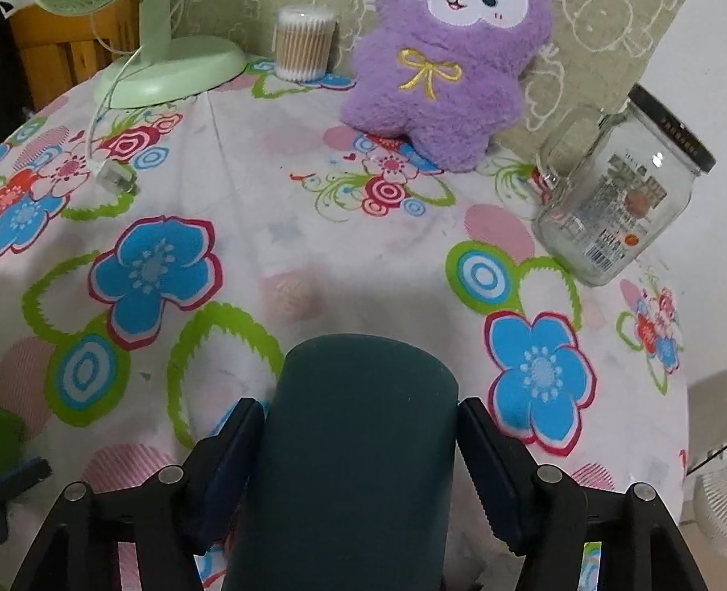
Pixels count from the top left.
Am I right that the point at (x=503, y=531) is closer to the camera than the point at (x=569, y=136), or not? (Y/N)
Y
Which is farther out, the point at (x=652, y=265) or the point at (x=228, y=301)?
the point at (x=652, y=265)
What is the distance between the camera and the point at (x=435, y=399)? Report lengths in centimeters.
10.2 centimeters
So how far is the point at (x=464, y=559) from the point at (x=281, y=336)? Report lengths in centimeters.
13.4 centimeters
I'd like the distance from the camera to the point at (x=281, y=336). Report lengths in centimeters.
15.8 centimeters
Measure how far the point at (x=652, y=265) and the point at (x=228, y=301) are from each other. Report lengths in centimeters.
40.2 centimeters
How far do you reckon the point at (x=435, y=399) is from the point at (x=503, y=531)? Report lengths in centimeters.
4.6 centimeters
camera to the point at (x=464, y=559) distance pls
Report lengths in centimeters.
11.8 centimeters
